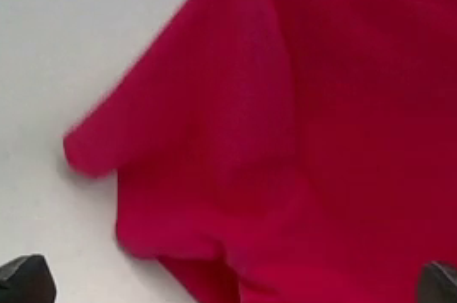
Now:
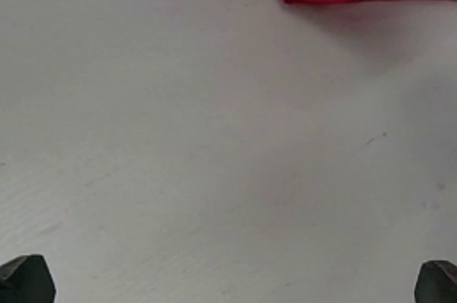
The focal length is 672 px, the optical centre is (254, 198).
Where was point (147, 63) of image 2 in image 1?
hidden
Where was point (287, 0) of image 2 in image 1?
hidden
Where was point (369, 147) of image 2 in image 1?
hidden
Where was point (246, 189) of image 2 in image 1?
hidden
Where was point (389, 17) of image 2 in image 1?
hidden
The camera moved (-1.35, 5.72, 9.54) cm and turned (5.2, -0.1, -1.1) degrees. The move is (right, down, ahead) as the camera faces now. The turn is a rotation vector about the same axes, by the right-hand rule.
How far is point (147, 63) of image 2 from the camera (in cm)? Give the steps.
Match in image 1: hidden, so can't triangulate
Depth by eye ≈ 40.0 cm
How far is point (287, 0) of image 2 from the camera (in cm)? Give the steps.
Match in image 1: hidden, so can't triangulate
Depth by eye ≈ 46.0 cm
